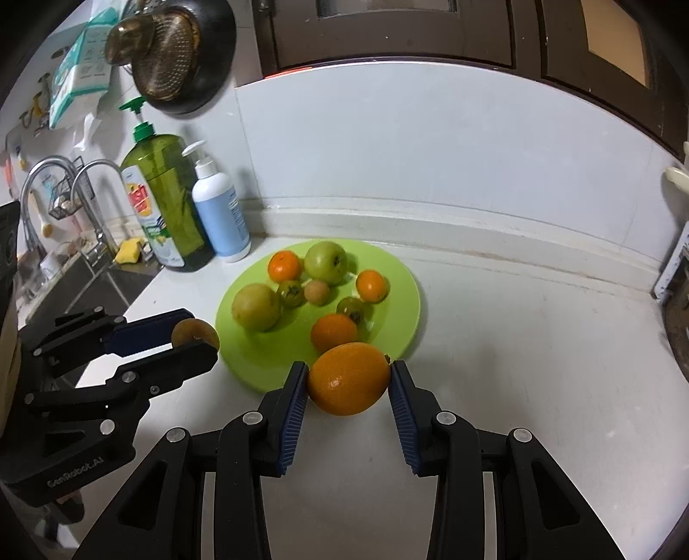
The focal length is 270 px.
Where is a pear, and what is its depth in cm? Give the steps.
Pixel: (254, 307)
Edge pixels: (238, 291), (276, 325)
Size in pixels = √((276 - 238)² + (325 - 291)²) = 51 px
Real size ≈ 5.0 cm
Depth = focal length · real size / size in pixels = 270 · 5.0 / 51 = 26.5 cm
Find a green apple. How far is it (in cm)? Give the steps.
Pixel: (325, 262)
Edge pixels: (306, 254), (348, 270)
Size in pixels = √((348 - 306)² + (270 - 254)²) = 45 px
Real size ≈ 4.9 cm
Depth = focal length · real size / size in pixels = 270 · 4.9 / 45 = 29.4 cm
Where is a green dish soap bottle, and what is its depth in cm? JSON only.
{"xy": [168, 211], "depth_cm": 29.6}
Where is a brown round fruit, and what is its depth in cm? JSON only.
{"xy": [195, 333], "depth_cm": 12.1}
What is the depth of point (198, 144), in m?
0.255
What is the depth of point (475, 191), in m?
0.290
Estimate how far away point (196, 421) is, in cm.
20.1
